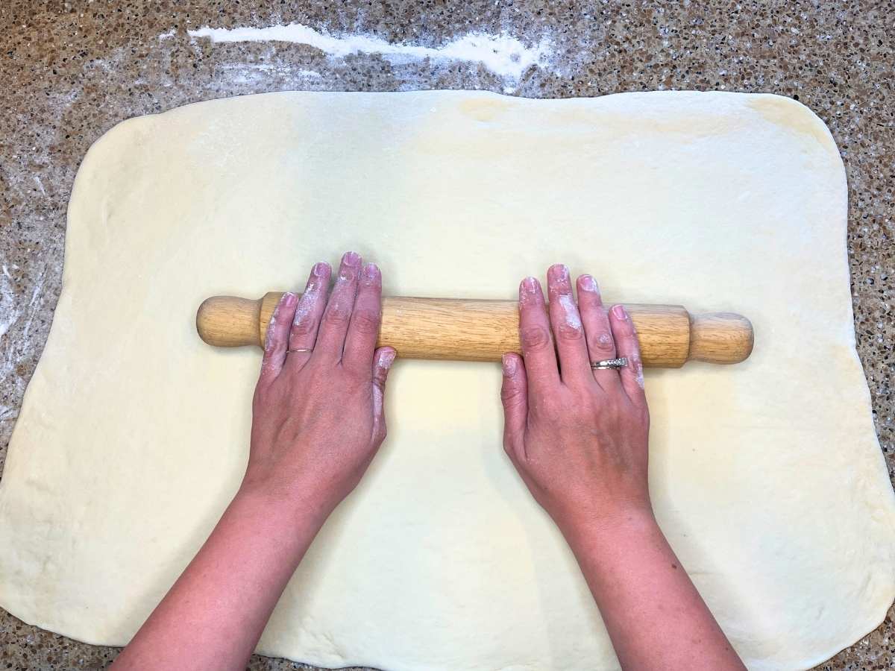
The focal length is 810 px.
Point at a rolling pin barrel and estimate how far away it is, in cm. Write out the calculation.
Position in the image: (491, 327)
Edges: (196, 318), (751, 336)
Size in the image = sqrt((751 - 196)^2 + (336 - 318)^2) = 555 px
True size: about 40.0 cm
Depth = focal length * true size / size in the image = 810 * 40.0 / 555 = 58.4 cm
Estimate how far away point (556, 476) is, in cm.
57.4
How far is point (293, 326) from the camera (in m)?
0.60
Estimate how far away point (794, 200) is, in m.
0.64
